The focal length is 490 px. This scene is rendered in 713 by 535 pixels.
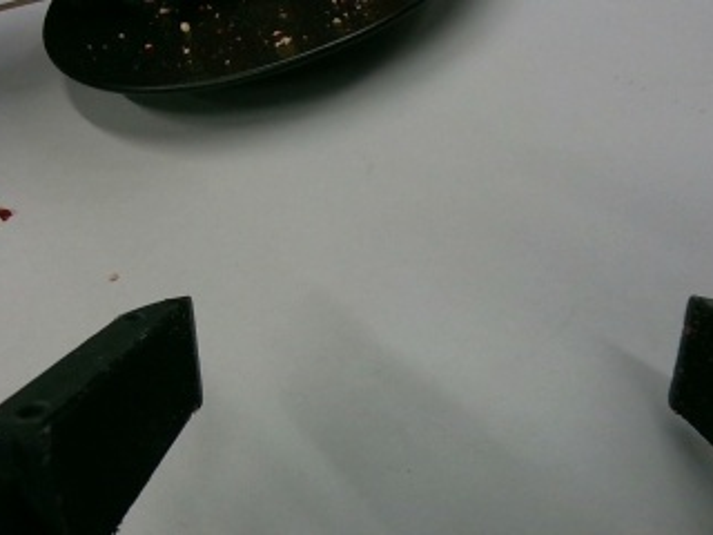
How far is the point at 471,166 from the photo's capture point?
0.148 m

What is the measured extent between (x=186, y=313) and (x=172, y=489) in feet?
0.175

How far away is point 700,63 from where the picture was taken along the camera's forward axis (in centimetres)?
14.8

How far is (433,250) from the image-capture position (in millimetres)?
133

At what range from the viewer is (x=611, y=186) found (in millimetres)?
131

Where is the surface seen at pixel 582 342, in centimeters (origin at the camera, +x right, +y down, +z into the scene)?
(5.2, 1.7, 10.8)

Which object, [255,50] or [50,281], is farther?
[255,50]

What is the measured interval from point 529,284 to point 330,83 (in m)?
0.116

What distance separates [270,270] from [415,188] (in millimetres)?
50

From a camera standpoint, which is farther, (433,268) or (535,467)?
(433,268)

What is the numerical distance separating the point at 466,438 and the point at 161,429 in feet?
0.201

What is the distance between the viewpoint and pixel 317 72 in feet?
0.643

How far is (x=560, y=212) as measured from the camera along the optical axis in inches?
5.11

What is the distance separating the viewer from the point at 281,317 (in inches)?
5.25

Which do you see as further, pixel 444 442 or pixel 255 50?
pixel 255 50

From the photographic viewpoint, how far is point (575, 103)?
15.2 cm

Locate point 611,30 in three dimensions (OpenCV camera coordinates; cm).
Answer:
(9.2, -8.6, 16.7)

